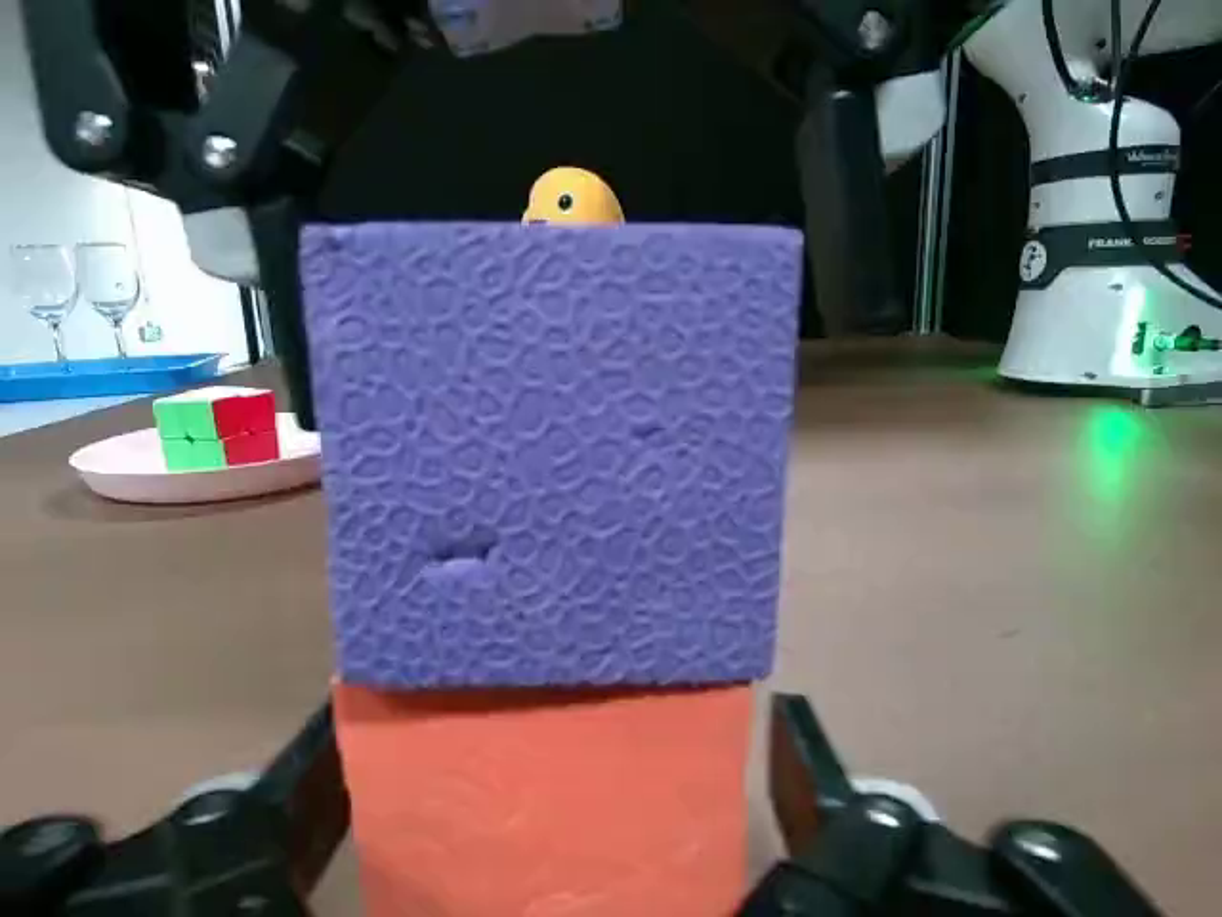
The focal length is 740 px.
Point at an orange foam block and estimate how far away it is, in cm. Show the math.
Location: (547, 801)
Opposite edges: (351, 799), (746, 803)
Apparent size = sqrt((746 - 351)**2 + (803 - 799)**2) = 395 px
Actual size ~ 5.8 cm
Distance from the camera = focal length * actual size / apparent size = 740 * 5.8 / 395 = 10.9 cm
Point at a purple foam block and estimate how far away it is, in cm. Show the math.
Location: (554, 447)
Opposite edges: (323, 455), (783, 455)
Apparent size = 783 - 323 = 460 px
Actual size ~ 6.0 cm
Distance from the camera = focal length * actual size / apparent size = 740 * 6.0 / 460 = 9.7 cm
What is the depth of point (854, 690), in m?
0.212
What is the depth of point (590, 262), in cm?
9.1
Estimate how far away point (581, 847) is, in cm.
11.0
